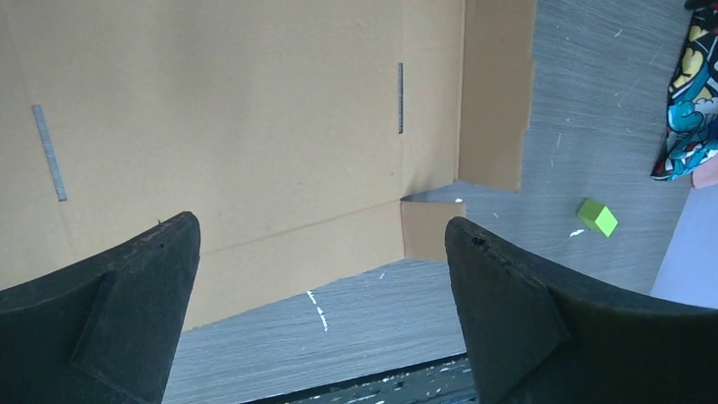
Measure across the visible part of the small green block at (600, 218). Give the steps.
Actual size ~ 4.8 cm
Edge pixels: (582, 207), (614, 227)
Apparent size = sqrt((614 - 582)**2 + (227 - 207)**2) = 38 px
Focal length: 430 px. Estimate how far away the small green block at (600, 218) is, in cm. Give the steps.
Depth = focal length * actual size / apparent size = 430 * 4.8 / 38 = 54.3 cm
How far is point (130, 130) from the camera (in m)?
0.267
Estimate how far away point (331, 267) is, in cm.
37.3
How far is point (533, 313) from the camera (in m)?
0.084
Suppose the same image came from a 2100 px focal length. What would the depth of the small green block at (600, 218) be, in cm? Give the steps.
Depth = focal length * actual size / apparent size = 2100 * 4.8 / 38 = 265.3 cm
